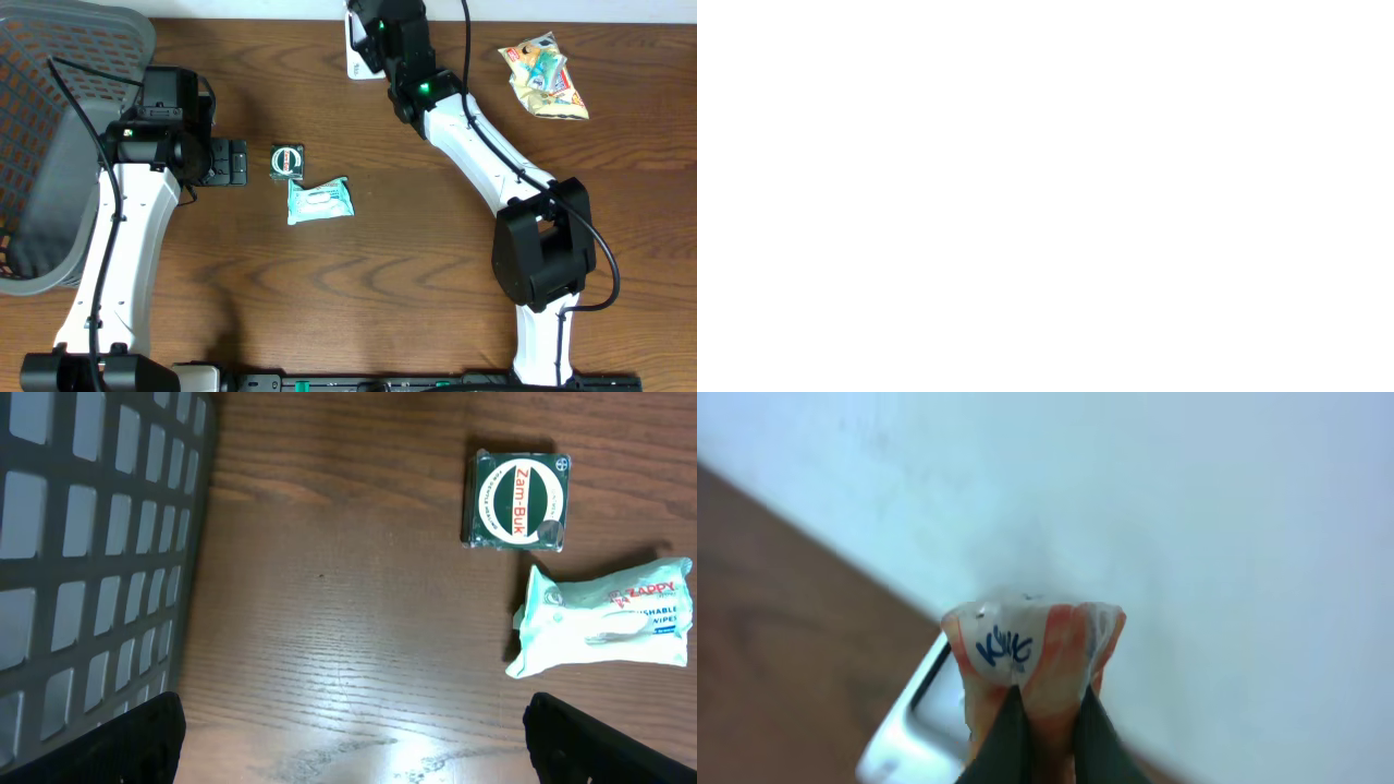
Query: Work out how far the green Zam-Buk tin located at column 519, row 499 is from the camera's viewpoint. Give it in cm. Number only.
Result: 23.3
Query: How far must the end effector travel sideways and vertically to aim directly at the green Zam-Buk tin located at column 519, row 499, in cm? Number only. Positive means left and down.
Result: (-11.1, -2.3)
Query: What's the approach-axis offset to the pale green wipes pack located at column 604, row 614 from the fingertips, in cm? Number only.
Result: 12.4
